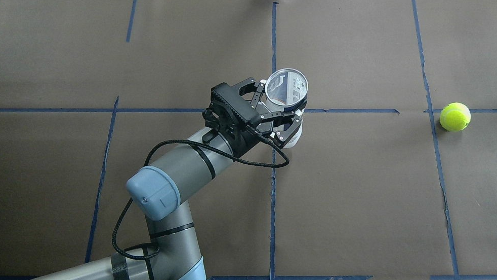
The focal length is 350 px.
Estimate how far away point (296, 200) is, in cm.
81.9
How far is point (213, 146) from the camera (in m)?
0.54
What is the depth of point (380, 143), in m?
0.87
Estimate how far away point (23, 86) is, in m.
0.91
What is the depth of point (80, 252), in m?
0.77
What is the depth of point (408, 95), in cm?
91.7
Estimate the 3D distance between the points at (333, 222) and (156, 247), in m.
0.39
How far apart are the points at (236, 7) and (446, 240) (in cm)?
82.1
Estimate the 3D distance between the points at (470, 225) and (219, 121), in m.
0.62
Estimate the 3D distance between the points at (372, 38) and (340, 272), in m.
0.62
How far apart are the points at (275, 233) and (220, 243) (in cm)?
12.4
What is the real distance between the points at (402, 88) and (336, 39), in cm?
22.4
